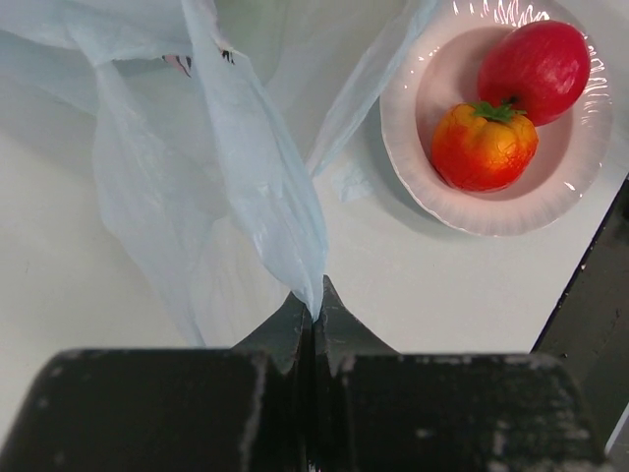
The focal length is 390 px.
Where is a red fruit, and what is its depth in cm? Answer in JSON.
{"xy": [536, 71], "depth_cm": 27.8}
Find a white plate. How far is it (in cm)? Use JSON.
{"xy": [435, 78], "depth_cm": 33.1}
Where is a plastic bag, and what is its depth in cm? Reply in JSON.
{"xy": [203, 156], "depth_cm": 31.3}
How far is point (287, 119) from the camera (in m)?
0.33
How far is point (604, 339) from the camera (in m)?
0.39
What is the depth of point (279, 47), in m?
0.33
